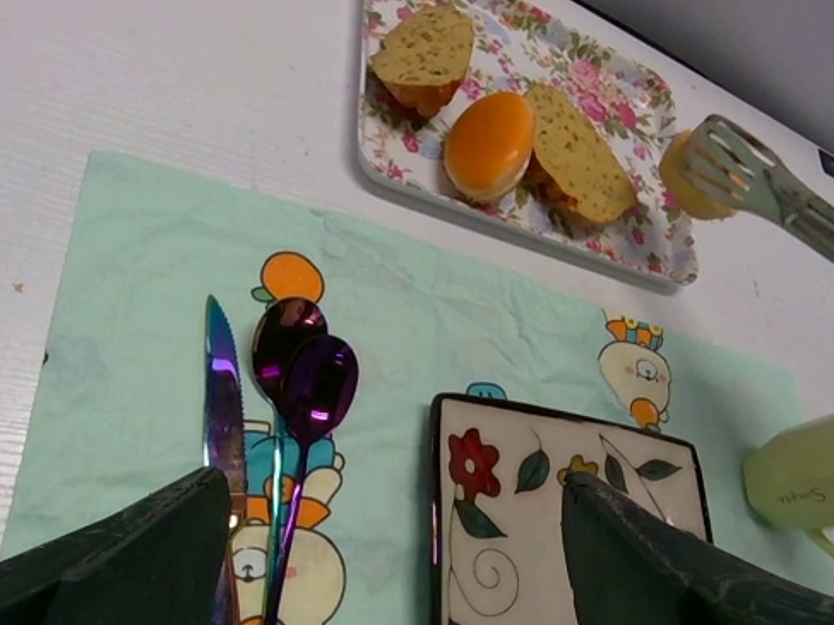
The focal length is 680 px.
Grasp planning: width of the round bun seen at (488,144) (mm)?
66
Need depth of the tray seen at (523,47) from the camera. In mm, please.
524
please estimate depth for the brown slice seen at (579,175)
In mm, please.
472
Estimate the camera's range to the round bun seen at (488,144). In mm, please.
413
